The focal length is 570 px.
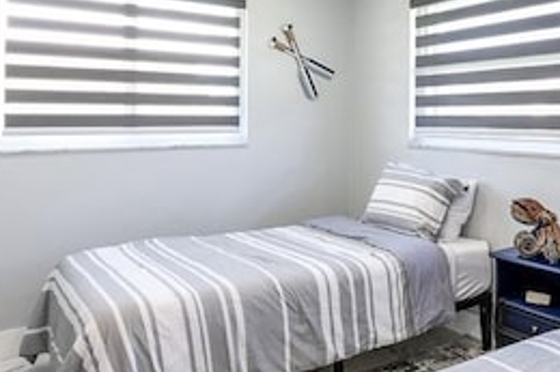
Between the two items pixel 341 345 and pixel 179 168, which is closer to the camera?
pixel 341 345

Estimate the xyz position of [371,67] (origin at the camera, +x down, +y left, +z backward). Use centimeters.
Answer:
(-92, -72, -428)

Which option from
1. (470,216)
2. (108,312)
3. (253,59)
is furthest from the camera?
(253,59)

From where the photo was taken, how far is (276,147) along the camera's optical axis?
14.2 ft

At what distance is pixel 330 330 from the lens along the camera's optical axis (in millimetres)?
2729

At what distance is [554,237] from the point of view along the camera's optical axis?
2.56 m

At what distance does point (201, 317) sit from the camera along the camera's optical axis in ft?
8.20

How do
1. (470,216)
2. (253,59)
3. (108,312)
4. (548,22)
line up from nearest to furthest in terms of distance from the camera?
1. (108,312)
2. (548,22)
3. (470,216)
4. (253,59)

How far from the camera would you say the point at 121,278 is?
108 inches

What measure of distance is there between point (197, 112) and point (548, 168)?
2380 mm

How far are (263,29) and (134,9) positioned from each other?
874 millimetres

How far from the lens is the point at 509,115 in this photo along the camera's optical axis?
3.18 m

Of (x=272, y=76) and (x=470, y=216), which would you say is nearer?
(x=470, y=216)

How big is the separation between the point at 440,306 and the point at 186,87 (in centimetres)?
224

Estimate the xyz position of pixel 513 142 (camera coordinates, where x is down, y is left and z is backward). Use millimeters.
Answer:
(-252, -1395, -3184)

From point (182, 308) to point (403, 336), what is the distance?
1.11 meters

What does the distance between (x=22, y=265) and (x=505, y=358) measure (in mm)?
2892

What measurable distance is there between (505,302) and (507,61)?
140 centimetres

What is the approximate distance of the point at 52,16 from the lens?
3.62m

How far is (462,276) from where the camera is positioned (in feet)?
10.2

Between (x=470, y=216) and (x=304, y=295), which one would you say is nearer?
(x=304, y=295)

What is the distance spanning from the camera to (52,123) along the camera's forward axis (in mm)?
3705

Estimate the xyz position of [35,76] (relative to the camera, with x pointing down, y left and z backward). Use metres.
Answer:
(-0.67, 1.37, -3.64)
